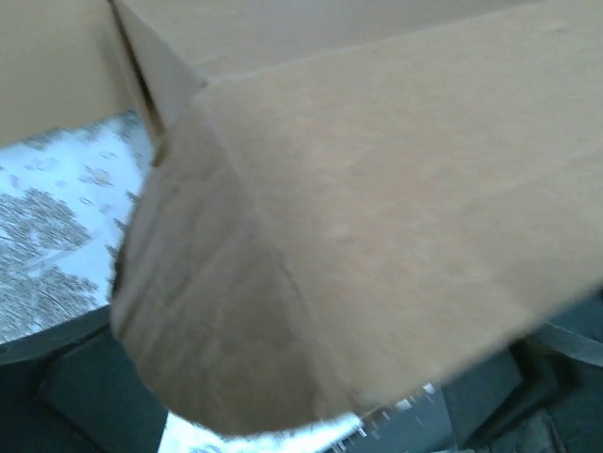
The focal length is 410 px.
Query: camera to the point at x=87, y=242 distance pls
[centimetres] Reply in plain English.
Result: The point at x=87, y=242 is at a depth of 26.3 cm.
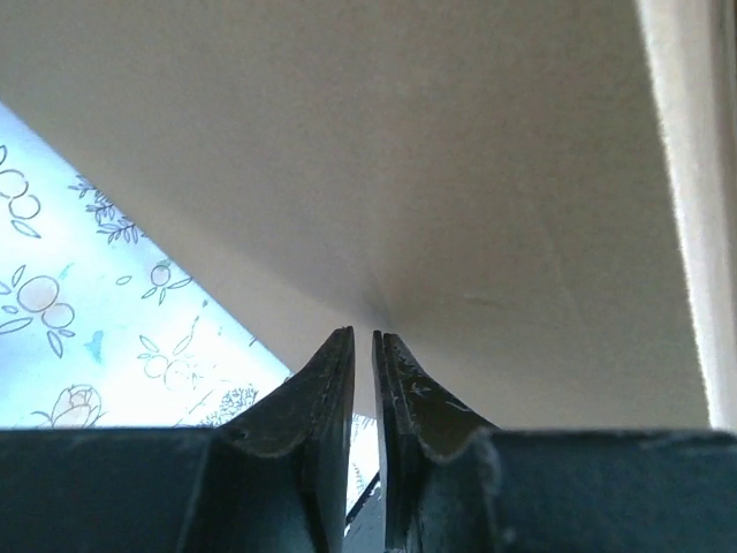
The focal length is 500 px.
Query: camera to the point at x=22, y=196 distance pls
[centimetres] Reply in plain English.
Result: The point at x=22, y=196 is at a depth of 16.3 cm.
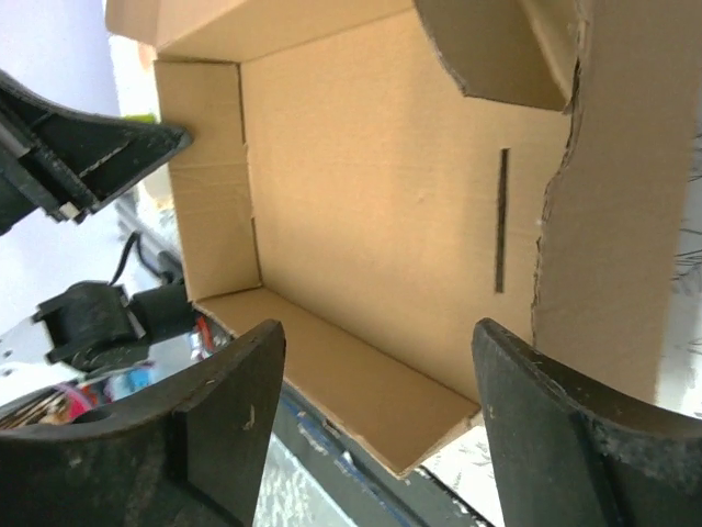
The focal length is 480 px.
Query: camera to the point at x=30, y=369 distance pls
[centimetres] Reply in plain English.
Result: The point at x=30, y=369 is at a depth of 46.7 cm.
